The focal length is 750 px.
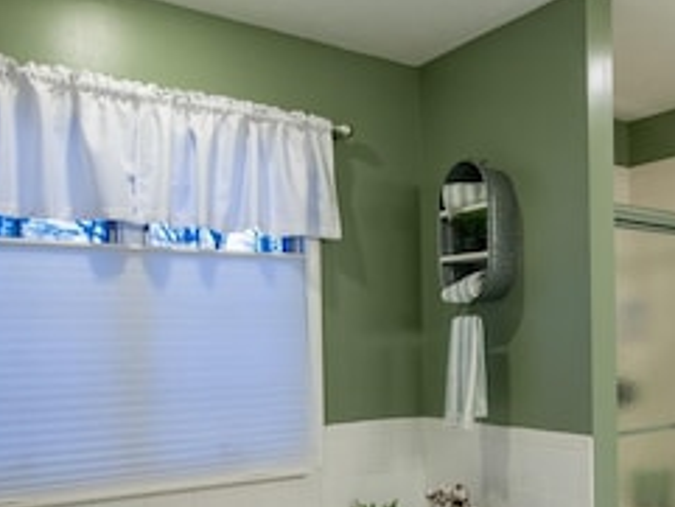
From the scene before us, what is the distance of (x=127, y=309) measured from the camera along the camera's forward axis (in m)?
2.77

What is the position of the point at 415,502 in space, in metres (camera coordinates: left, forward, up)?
(-0.34, 3.12, -1.07)

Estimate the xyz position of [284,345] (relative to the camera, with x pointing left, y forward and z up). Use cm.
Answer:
(18, 300, -37)

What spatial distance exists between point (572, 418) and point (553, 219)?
70 centimetres

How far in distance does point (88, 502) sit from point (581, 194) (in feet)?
6.27

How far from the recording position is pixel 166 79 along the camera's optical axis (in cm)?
292

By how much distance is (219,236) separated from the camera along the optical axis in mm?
2968

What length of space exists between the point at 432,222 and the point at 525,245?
61 centimetres

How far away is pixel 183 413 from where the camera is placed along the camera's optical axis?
279 centimetres

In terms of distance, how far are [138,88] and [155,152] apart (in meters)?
0.21

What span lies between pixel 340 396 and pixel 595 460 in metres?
1.12

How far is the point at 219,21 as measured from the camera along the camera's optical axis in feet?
9.95

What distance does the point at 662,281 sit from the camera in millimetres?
2857

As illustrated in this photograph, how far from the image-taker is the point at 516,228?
274 cm

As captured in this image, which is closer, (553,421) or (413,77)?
(553,421)

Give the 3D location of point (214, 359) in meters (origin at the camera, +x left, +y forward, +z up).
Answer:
(0.41, 2.88, -0.40)

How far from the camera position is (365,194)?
10.6 ft

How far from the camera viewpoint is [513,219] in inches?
108

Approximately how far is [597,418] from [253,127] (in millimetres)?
1625
